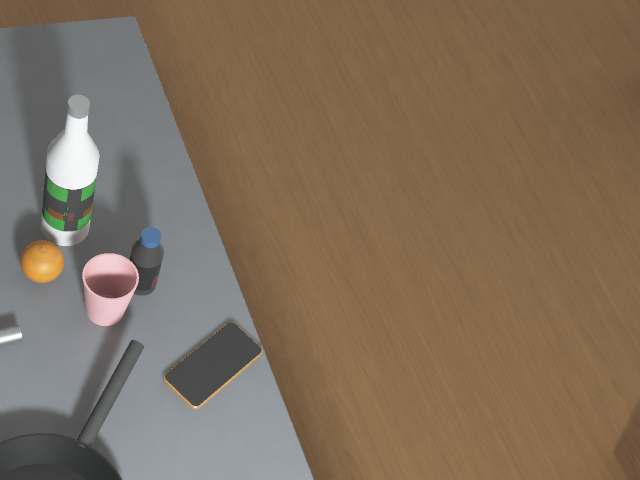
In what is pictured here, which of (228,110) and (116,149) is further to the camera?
(228,110)

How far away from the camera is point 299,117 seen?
3.32 metres

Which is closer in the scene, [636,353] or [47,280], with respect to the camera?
[47,280]

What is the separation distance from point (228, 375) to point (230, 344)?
0.06 meters

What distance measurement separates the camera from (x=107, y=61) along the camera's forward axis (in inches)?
80.65

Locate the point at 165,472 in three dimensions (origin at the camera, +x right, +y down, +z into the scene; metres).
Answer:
(-0.221, 0.333, 1.629)

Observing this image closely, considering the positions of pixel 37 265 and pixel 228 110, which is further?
pixel 228 110

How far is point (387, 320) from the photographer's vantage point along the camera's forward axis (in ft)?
9.79

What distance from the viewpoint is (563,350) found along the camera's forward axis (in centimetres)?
306.8

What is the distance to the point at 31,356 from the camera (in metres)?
1.68

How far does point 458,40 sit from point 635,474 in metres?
1.53

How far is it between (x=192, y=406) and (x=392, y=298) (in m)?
1.39

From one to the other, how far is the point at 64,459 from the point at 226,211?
60.02 inches

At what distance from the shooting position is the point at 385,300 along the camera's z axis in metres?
3.02

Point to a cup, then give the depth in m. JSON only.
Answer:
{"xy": [108, 283], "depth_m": 1.749}

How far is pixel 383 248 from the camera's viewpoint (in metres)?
3.12

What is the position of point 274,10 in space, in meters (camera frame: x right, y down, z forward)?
(-0.142, -0.717, 3.551)

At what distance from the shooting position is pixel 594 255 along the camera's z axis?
3.29 metres
